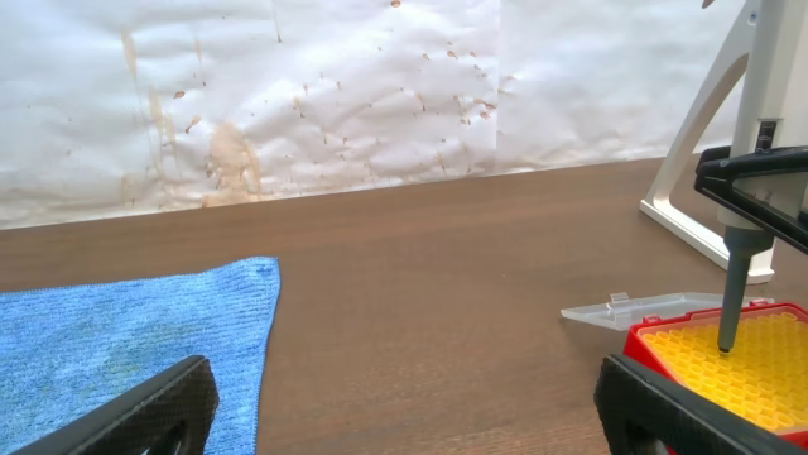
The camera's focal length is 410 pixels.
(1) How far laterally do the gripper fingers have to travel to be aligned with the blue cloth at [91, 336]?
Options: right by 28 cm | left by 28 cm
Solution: left by 28 cm
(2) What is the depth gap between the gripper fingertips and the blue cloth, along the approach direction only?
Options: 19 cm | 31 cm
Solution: 19 cm
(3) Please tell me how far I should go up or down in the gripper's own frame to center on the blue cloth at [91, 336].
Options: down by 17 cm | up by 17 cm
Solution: down by 17 cm
